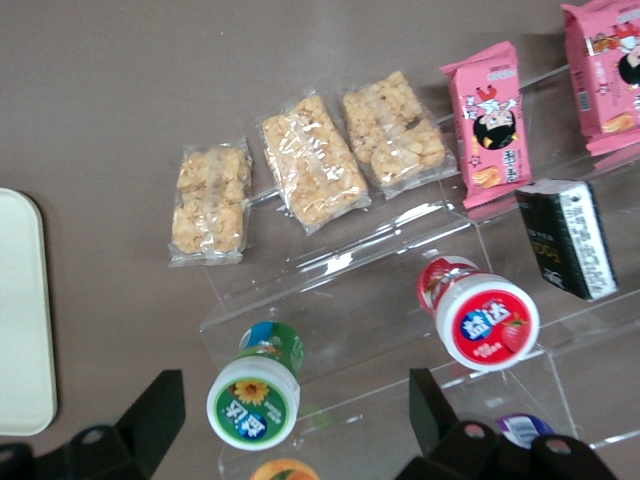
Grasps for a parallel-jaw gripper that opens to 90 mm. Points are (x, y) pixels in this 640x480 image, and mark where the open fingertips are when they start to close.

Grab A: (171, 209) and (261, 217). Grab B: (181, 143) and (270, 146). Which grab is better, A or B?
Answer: A

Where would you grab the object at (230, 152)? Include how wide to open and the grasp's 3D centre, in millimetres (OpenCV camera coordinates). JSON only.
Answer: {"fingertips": [[171, 201], [263, 198]], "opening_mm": 87, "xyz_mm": [-100, -38, 360]}

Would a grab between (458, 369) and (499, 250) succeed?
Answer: Yes

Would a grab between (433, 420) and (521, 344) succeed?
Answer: No

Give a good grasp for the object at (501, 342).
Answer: [[430, 352], [517, 267]]

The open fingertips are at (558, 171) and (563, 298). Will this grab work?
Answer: Yes

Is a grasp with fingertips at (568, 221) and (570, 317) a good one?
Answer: No

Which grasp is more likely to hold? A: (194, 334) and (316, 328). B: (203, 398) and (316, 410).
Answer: B

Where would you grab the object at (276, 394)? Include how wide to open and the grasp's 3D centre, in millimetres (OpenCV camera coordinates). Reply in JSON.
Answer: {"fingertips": [[208, 364], [313, 405]], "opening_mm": 77, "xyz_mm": [-43, 98, 261]}

